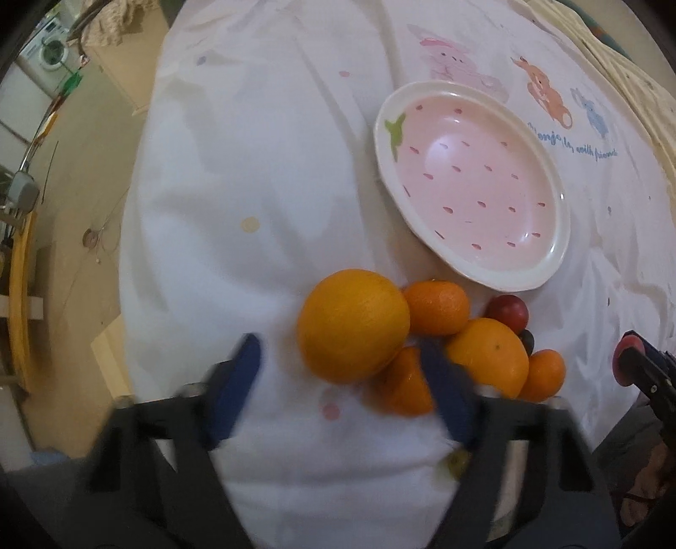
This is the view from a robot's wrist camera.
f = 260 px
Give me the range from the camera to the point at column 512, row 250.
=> 18.3 centimeters
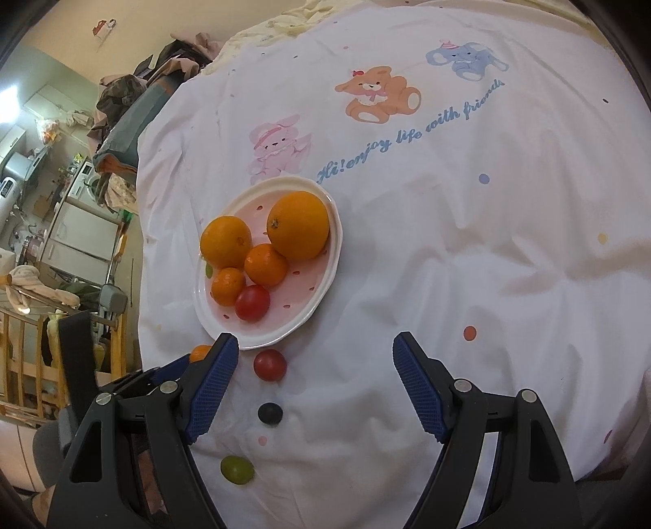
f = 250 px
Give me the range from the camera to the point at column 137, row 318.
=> 135.3 centimeters
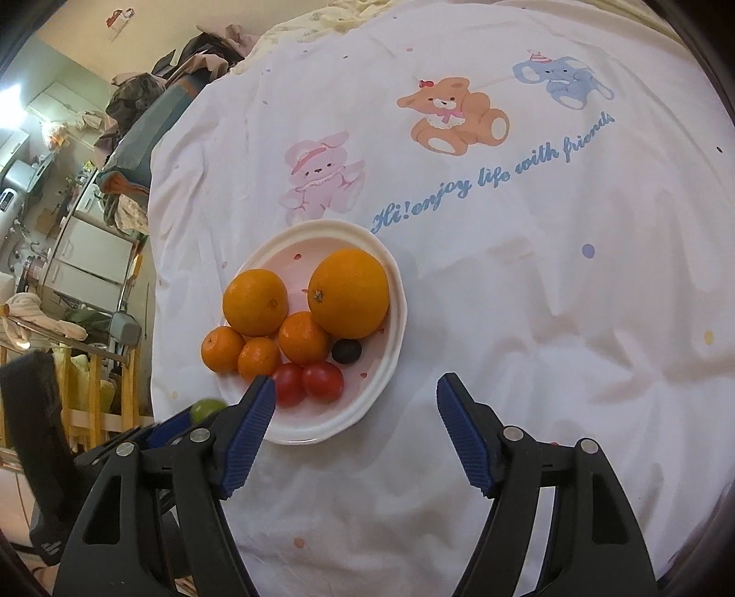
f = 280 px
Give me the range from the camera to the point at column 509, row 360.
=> 16.0 centimeters
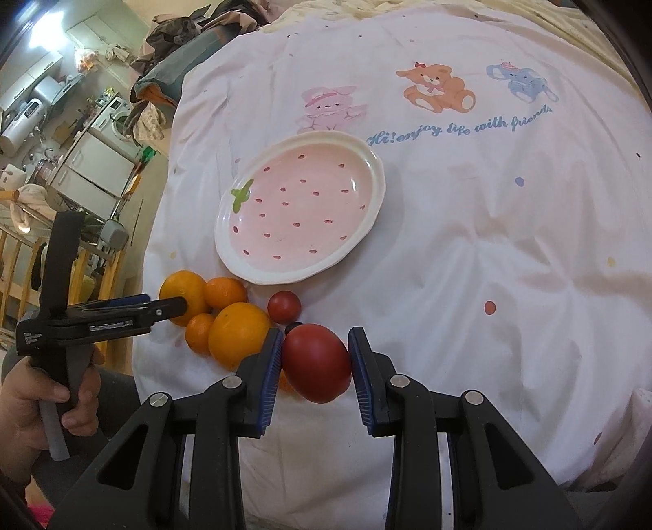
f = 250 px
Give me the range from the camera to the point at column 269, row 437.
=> 17.6 centimeters
